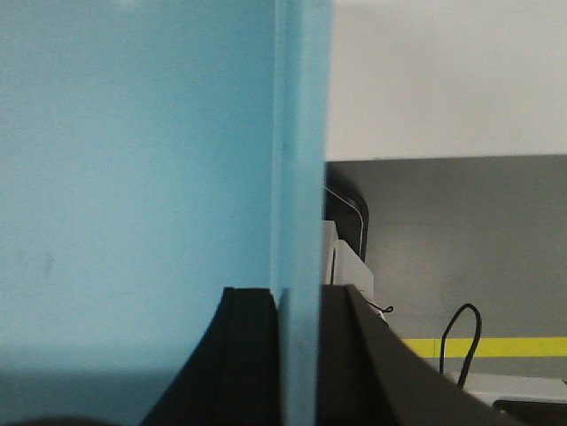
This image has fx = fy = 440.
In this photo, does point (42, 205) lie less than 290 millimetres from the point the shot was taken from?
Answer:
yes
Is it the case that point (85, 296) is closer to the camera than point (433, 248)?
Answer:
yes
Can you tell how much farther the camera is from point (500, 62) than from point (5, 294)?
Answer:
85 millimetres
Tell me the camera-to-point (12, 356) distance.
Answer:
211 millimetres
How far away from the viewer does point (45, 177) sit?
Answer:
194 millimetres
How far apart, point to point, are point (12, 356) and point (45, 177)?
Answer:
91 millimetres
